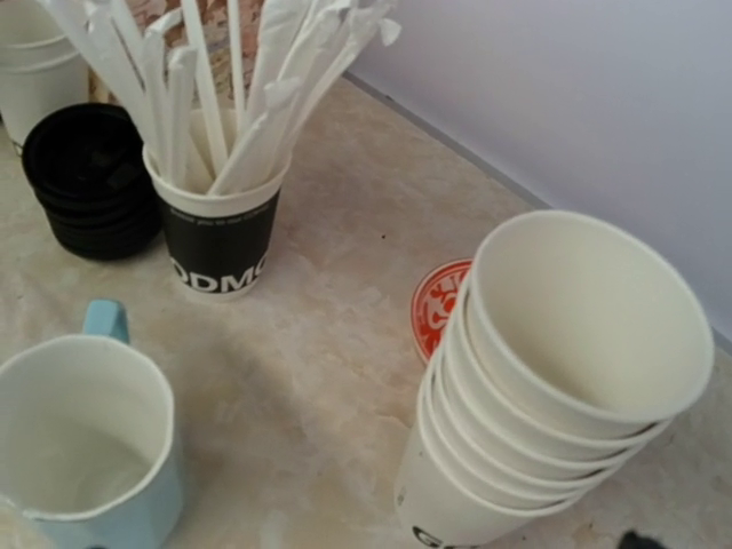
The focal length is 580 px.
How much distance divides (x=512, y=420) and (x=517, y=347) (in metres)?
0.075

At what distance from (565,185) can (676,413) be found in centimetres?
42.0

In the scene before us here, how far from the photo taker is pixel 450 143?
0.608m

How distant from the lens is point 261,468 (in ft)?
1.071

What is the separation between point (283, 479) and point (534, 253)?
0.655 feet

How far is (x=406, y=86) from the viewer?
626 millimetres

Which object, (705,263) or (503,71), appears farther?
(503,71)

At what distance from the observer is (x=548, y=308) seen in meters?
0.236

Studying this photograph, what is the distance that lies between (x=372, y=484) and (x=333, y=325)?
0.382ft

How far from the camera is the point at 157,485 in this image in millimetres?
211

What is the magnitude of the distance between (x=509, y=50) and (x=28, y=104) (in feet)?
1.374

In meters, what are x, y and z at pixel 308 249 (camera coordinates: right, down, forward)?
(-0.040, -0.019, 0.448)

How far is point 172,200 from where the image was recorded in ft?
1.060

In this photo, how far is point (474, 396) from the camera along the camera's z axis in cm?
19.1

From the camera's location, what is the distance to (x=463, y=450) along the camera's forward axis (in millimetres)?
209

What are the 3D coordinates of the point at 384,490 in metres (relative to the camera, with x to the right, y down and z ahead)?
(0.014, 0.126, 0.331)

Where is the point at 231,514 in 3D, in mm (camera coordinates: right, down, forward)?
(-71, 132, 305)

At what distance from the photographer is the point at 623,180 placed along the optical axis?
49.7 cm

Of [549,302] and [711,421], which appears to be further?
[711,421]

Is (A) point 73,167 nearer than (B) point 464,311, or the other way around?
(B) point 464,311

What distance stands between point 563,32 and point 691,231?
0.207m

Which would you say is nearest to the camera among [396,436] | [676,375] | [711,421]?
[676,375]

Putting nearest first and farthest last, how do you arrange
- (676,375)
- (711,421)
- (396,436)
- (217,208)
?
(676,375)
(217,208)
(396,436)
(711,421)
